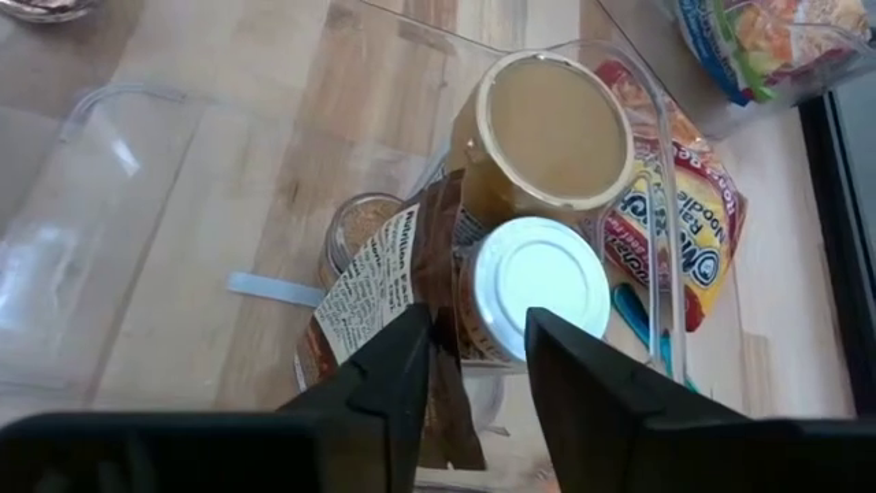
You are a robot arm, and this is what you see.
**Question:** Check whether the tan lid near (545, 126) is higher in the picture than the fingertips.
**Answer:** yes

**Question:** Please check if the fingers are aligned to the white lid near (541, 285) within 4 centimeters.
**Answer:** yes

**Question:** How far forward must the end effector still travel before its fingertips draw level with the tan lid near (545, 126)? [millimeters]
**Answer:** around 53 millimeters

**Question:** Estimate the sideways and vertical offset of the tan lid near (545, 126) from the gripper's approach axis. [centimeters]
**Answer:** right: 2.4 centimeters and up: 4.2 centimeters

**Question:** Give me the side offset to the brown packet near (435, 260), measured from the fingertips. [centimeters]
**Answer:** left: 1.1 centimeters

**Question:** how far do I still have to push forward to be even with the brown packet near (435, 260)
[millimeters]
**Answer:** around 12 millimeters

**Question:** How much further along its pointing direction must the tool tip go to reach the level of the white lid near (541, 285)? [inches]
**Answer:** around 0.8 inches

